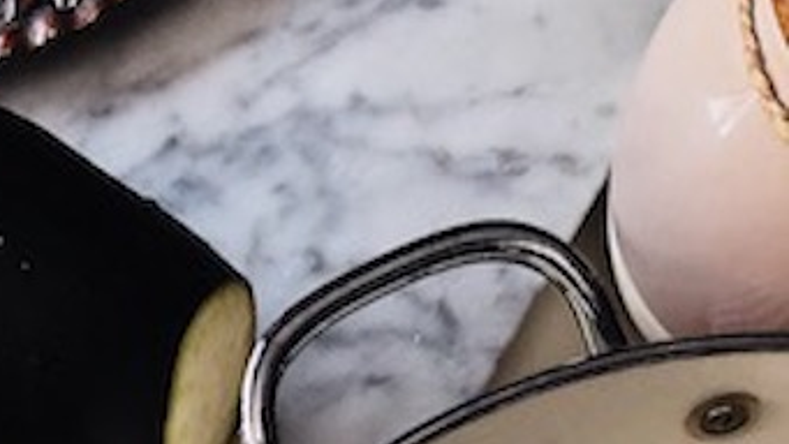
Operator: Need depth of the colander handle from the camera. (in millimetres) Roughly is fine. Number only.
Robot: 926
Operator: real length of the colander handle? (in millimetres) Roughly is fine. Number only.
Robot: 84
